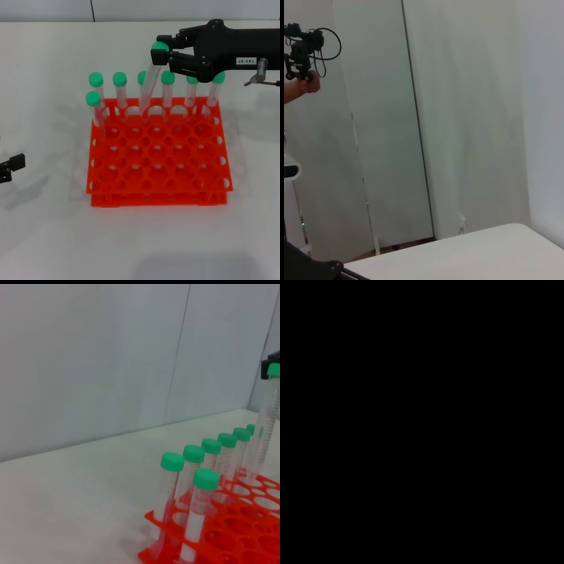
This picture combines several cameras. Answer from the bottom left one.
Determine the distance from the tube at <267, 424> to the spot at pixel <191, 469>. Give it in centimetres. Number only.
14
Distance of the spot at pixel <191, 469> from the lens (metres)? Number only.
0.35
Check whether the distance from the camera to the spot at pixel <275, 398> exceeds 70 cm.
no
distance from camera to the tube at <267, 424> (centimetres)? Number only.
43
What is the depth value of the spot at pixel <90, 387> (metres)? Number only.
0.57
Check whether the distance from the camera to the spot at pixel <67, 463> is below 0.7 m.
yes
